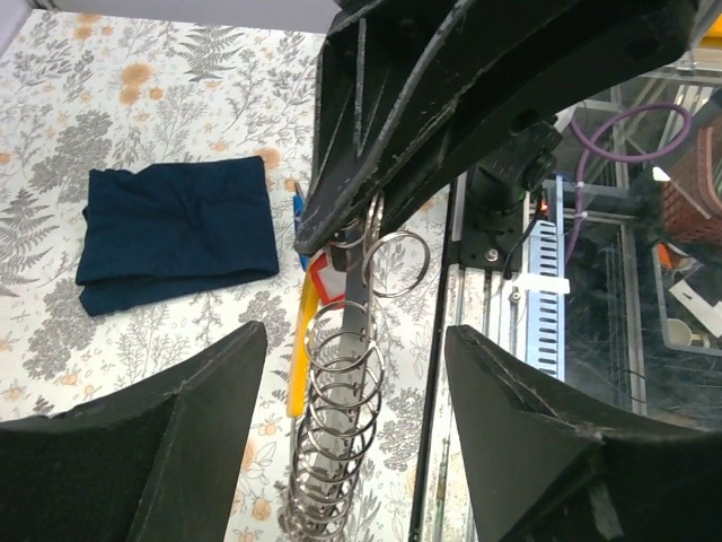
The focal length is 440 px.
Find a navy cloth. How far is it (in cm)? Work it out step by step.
Position in the image: (176, 230)
Edge pixels: (85, 244), (271, 216)
Apparent size = √((271 - 85)² + (244 - 216)²) = 188 px
Physical size ≈ 21.3 cm
Distance = focal length · physical size / apparent size = 440 · 21.3 / 188 = 49.9 cm
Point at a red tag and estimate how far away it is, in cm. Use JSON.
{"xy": [329, 281], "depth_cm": 16.4}
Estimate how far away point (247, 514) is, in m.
0.411
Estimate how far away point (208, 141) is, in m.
0.590
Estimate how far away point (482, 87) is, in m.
0.128
